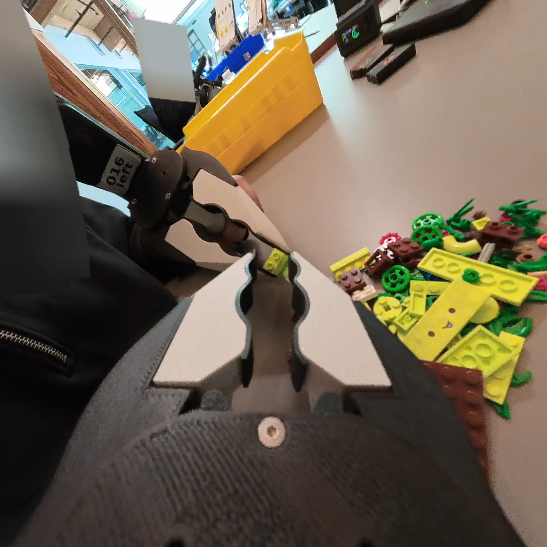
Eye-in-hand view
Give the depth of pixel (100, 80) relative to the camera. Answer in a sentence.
That's 4316mm.
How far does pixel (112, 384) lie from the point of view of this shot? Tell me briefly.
About 63mm.
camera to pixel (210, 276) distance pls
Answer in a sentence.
It's roughly 307mm from the lens.
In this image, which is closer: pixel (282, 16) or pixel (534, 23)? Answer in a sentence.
It looks like pixel (534, 23) is nearer.
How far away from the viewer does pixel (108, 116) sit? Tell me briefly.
Close to 1436mm.
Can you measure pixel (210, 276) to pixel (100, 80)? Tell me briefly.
About 6278mm, straight-line.
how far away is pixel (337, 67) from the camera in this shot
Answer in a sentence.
It's 471mm away.
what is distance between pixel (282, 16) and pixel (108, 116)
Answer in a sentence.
The distance is about 3721mm.
